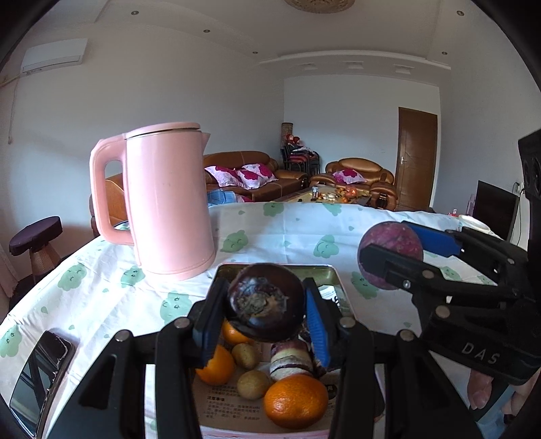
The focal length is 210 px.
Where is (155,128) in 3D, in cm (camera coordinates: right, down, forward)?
(-13.9, -13.0, 21.1)

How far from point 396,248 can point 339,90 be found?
4749 millimetres

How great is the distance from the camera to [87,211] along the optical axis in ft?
5.078

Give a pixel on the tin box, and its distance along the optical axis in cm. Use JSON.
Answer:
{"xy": [333, 274], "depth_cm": 24.4}

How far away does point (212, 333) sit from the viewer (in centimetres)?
7.7

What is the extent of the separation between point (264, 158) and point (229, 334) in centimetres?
364.7

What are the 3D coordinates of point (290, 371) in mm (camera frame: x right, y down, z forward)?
(20, 109, 133)

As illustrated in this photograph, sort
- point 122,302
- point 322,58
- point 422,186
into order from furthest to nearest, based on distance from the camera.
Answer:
point 422,186 > point 322,58 > point 122,302

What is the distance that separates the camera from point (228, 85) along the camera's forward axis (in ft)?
9.108

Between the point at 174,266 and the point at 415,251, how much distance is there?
0.297m

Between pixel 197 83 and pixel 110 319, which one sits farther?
pixel 197 83

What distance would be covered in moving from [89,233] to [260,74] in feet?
13.207

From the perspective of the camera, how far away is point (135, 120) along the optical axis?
1.789m

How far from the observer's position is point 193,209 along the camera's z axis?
0.288m

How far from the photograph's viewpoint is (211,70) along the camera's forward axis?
2.394 metres

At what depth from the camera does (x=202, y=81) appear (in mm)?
2353

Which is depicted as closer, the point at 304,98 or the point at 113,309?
the point at 113,309

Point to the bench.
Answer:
(36,235)

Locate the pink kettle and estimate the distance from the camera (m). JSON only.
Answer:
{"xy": [169, 203], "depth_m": 0.260}

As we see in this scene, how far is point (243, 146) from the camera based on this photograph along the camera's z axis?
3.444 meters
